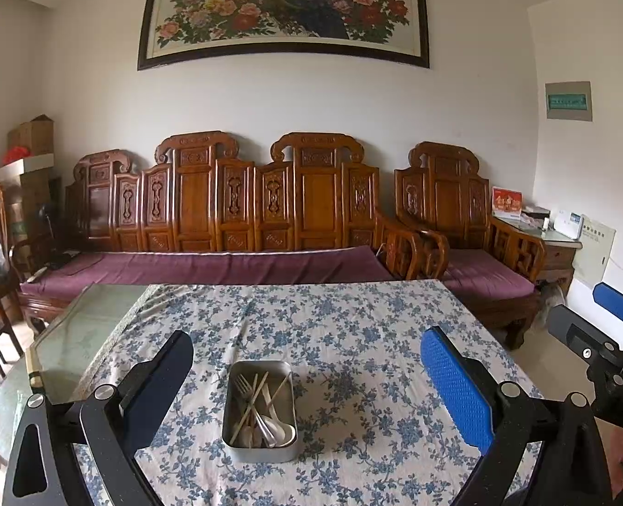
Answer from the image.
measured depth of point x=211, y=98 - 1.4 metres
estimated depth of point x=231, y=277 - 1.2 metres
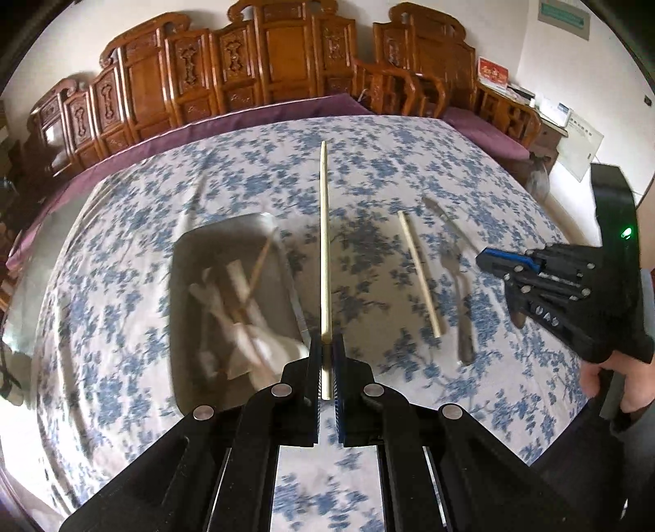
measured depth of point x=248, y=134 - 0.5 metres
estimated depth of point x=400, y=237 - 0.3 metres
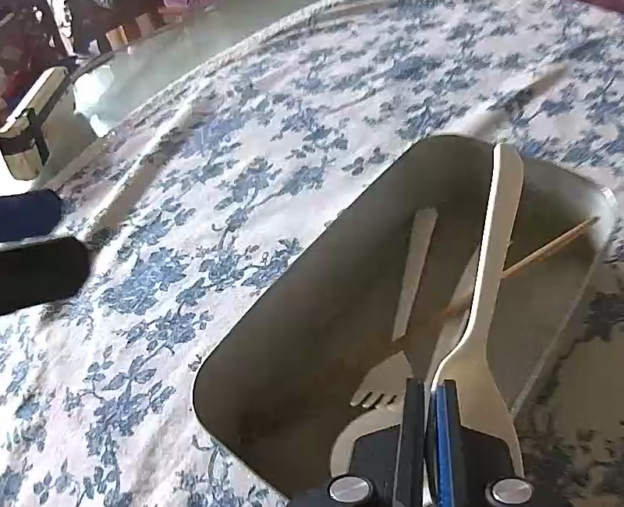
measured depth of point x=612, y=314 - 0.2 metres
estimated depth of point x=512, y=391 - 0.2 metres
